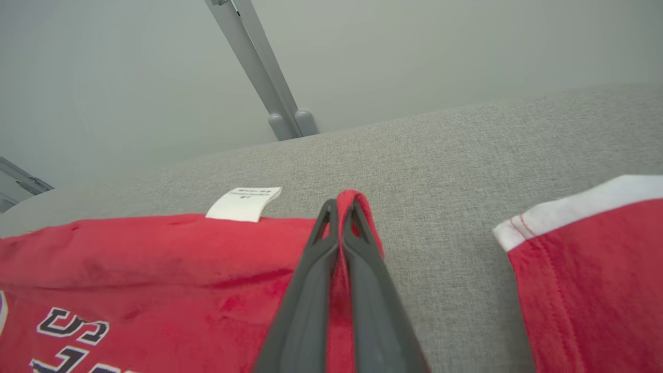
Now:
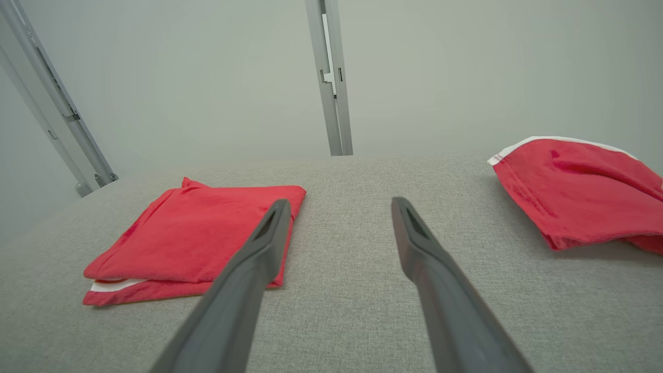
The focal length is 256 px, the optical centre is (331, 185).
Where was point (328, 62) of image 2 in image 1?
out of view
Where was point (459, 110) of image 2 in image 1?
[442, 19]
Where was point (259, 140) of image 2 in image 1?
[167, 108]
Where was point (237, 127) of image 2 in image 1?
[130, 96]
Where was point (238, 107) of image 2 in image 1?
[116, 69]
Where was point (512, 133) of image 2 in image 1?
[526, 46]
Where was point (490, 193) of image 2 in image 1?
[497, 315]
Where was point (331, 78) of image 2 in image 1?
out of view
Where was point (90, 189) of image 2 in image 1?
[12, 200]
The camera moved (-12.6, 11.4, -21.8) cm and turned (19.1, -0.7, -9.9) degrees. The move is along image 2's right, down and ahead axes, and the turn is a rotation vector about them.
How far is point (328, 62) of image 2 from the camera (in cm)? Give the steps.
Same point in image 1: out of view, so can't triangulate
Depth ≈ 70.4 cm
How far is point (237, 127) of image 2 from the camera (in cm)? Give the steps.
Same point in image 1: (130, 96)
Lens distortion: too large to triangulate
Depth ≈ 86.1 cm
